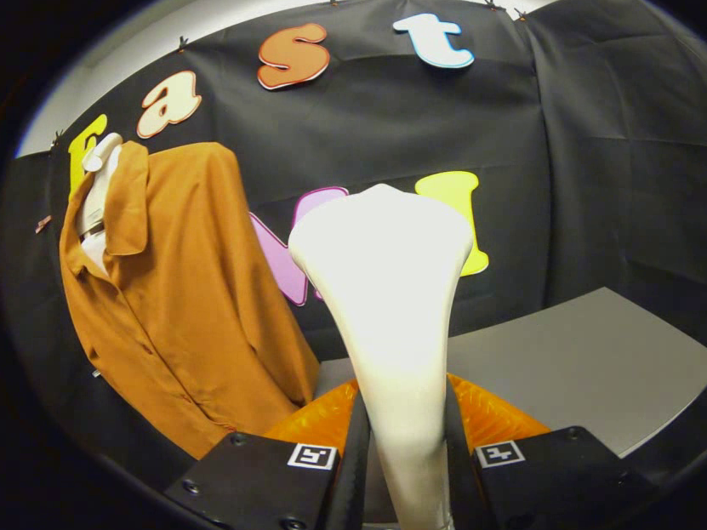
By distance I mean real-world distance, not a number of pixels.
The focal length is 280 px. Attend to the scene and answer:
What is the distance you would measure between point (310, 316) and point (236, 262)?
1.567 feet

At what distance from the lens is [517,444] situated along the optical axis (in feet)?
0.187

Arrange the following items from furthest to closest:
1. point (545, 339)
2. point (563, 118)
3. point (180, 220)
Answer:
point (563, 118) → point (545, 339) → point (180, 220)

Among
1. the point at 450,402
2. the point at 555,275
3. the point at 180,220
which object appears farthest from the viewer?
the point at 555,275

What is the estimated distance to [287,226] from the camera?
74.7 centimetres

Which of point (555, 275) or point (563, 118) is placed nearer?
point (563, 118)

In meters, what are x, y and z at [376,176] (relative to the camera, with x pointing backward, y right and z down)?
(-0.722, 0.055, -0.275)

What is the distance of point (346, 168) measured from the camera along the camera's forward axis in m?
0.712

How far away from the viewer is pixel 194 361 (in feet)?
0.977

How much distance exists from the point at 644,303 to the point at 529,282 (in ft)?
1.464

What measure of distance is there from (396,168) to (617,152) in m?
0.695

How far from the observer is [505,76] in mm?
621

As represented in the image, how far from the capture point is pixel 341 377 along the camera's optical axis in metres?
0.394

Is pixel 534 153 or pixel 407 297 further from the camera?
pixel 534 153

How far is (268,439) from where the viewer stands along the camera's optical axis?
0.074m

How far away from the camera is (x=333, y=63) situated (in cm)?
60.7

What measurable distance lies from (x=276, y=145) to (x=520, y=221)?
0.791 metres

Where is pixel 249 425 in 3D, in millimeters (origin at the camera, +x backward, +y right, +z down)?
(-316, -163, 259)

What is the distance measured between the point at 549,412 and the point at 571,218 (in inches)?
31.80

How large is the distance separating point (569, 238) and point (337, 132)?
2.793 feet

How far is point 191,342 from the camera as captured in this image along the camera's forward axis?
0.292 meters

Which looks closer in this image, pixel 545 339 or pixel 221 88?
pixel 545 339

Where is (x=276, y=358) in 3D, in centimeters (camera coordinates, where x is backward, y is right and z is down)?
(-32.1, -10.0, 13.1)
